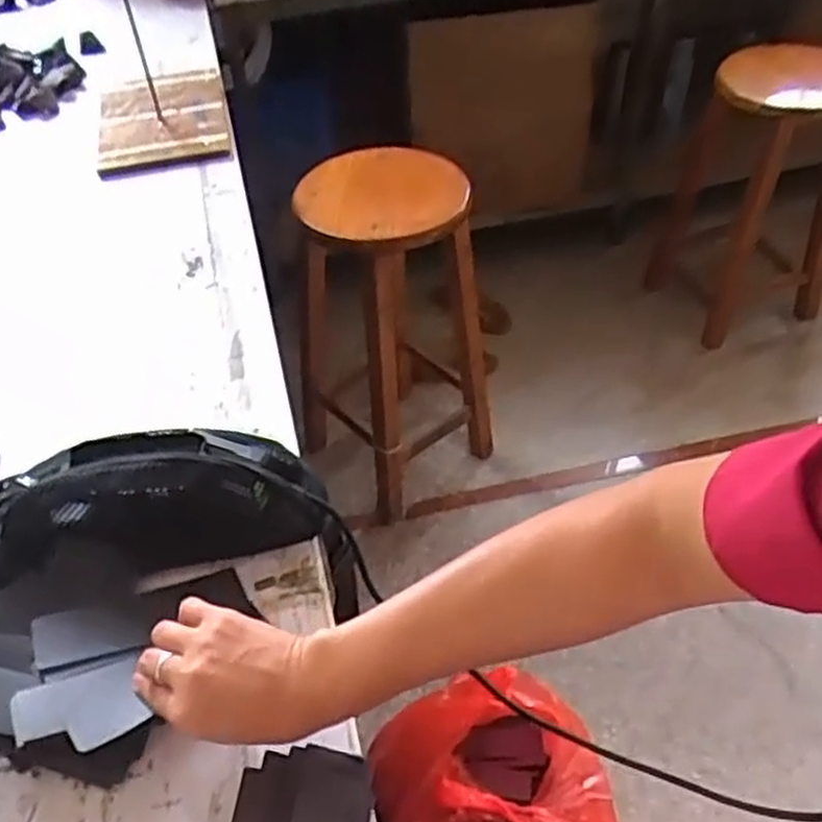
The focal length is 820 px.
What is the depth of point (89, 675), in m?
0.553
